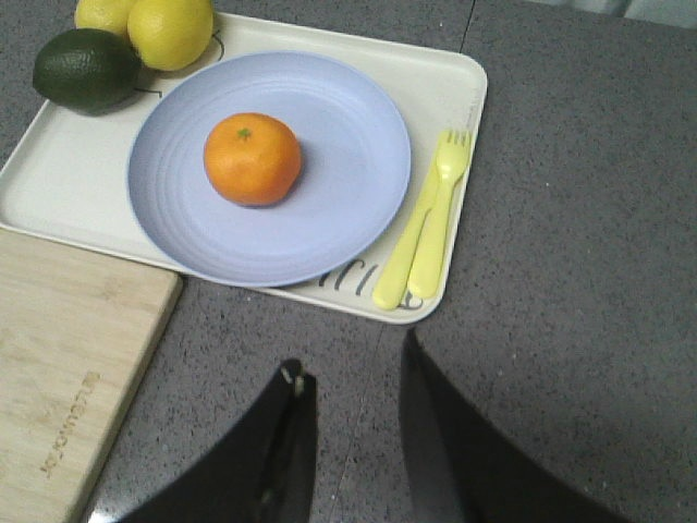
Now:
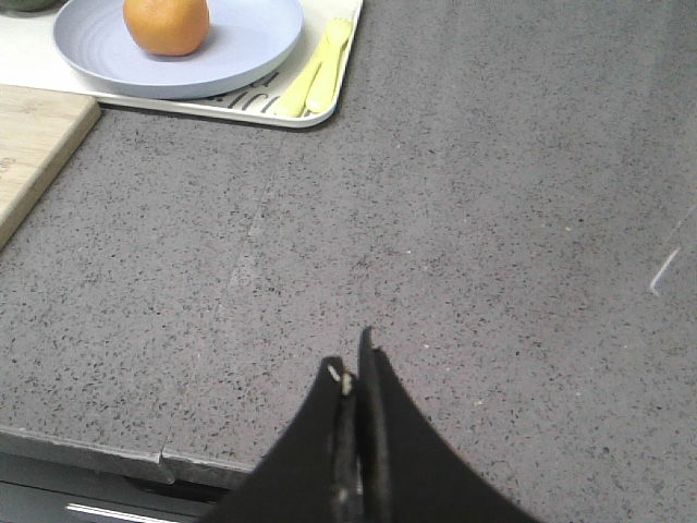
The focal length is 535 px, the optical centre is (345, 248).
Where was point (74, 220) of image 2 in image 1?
[161, 450]
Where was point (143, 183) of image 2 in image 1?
[229, 398]
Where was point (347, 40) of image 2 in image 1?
[463, 175]
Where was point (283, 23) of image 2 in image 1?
[385, 144]
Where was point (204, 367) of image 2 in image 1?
out of view
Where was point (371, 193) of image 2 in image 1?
hidden
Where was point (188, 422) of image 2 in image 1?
out of view
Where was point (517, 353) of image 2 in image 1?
out of view
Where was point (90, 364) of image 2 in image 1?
out of view
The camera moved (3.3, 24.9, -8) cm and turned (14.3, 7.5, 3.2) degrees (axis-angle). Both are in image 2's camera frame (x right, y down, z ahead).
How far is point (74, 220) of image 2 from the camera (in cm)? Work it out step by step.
Same point in image 1: (161, 450)
Lens distortion: small
Corrected for the turn = (161, 450) rotated by (-14.3, -7.5, -3.2) degrees = (61, 657)
Parallax in y = 657 − 220 = 437 px
Pixels from centre = 657 − 248 = 409 px
Depth = (focal length × move down − pixels from centre × move ahead) / parallax = (535 × 24.9 − 409 × (-8)) / 437 = (13321.5 − (-3272)) / 437 = 16593.5 / 437 = 38.0 cm
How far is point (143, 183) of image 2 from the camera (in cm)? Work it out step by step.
Same point in image 1: (229, 398)
Lens distortion: small
Corrected for the turn = (229, 398) rotated by (-14.3, -7.5, -3.2) degrees = (149, 576)
Parallax in y = 576 − 183 = 393 px
Pixels from centre = 576 − 248 = 328 px
Depth = (focal length × move down − pixels from centre × move ahead) / parallax = (535 × 24.9 − 328 × (-8)) / 393 = (13321.5 − (-2624)) / 393 = 15945.5 / 393 = 40.6 cm
